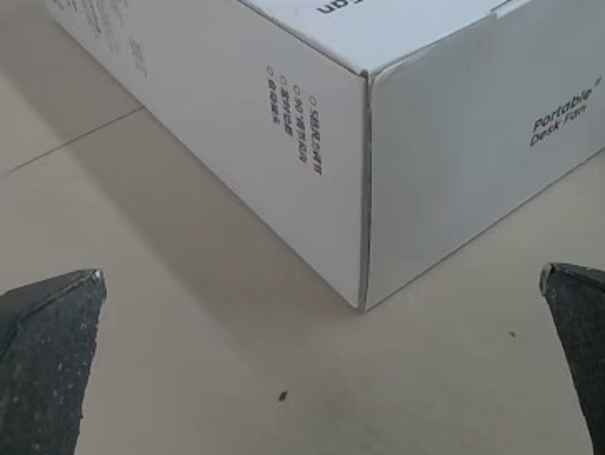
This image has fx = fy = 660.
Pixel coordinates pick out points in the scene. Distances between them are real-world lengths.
Straight-line distance, pixel (x=375, y=135) to pixel (x=415, y=102): 1.3 centimetres.
The straight-line distance between pixel (x=154, y=287) and pixel (x=589, y=297) is 17.0 centimetres.
Pixel (x=154, y=287) appears at a camera distance of 23.4 centimetres.
